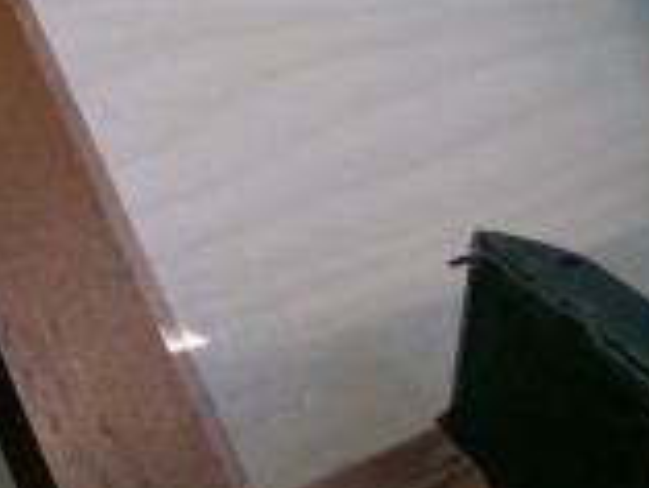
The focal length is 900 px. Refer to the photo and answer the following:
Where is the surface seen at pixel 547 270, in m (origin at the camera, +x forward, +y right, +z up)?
(0.084, 0.019, -0.002)

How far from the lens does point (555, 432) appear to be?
0.265ft

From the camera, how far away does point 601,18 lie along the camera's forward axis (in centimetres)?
26.7

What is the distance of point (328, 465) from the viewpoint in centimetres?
15.1

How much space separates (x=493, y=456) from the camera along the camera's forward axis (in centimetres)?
9.1

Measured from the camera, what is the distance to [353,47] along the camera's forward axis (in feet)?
0.625

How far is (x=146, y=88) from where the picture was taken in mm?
150

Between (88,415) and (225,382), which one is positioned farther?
(225,382)

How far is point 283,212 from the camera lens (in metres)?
0.162

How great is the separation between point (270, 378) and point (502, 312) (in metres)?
0.070

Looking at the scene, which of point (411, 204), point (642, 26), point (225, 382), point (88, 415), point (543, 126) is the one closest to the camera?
point (88, 415)

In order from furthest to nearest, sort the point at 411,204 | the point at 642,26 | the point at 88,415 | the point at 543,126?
the point at 642,26 > the point at 543,126 > the point at 411,204 > the point at 88,415

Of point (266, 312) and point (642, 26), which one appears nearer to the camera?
point (266, 312)

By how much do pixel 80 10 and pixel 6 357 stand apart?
0.086 m

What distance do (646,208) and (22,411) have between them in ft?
0.669

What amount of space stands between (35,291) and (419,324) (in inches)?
4.19

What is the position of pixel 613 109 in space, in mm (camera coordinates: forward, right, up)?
(254, 72, 35)

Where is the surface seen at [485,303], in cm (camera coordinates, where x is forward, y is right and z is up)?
(8.8, 1.4, -0.6)

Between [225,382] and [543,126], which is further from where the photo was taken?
[543,126]

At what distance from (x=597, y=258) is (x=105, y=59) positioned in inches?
5.13

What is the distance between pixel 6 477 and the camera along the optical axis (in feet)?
0.368

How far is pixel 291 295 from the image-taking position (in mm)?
158

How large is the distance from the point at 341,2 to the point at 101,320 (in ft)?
0.411
